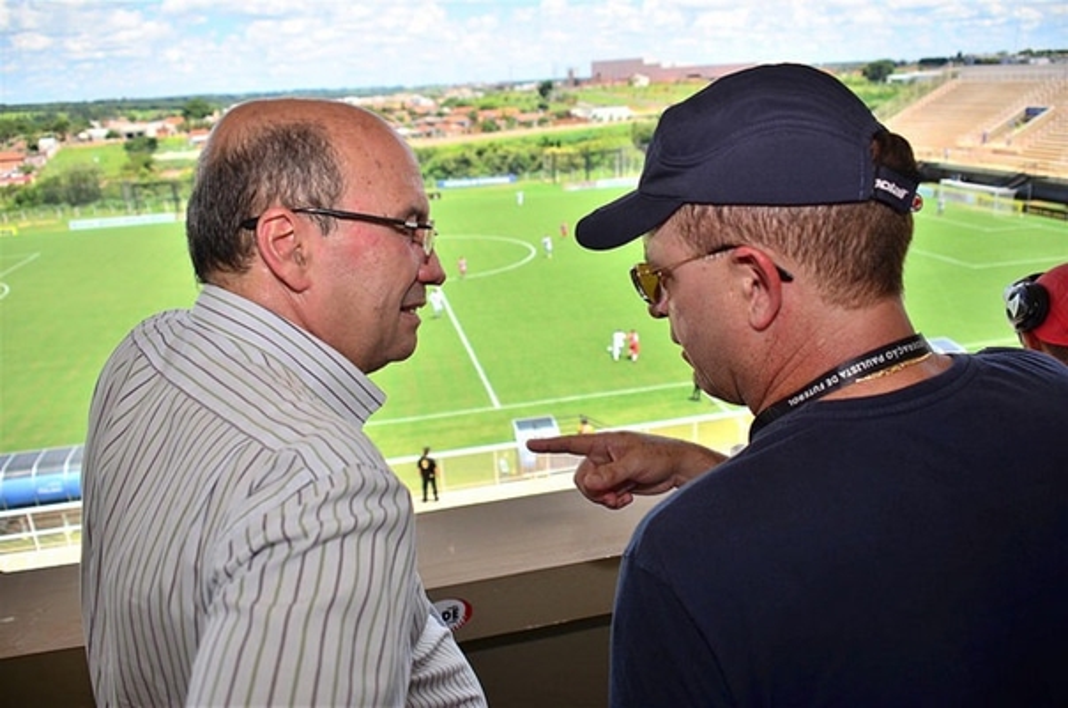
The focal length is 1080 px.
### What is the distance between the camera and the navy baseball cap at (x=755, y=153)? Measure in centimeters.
79 centimeters

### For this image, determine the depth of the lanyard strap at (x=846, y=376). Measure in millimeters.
776 millimeters

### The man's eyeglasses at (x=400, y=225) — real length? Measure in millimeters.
175 millimeters

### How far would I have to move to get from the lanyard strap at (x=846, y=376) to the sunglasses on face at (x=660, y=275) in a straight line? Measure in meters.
0.17 meters

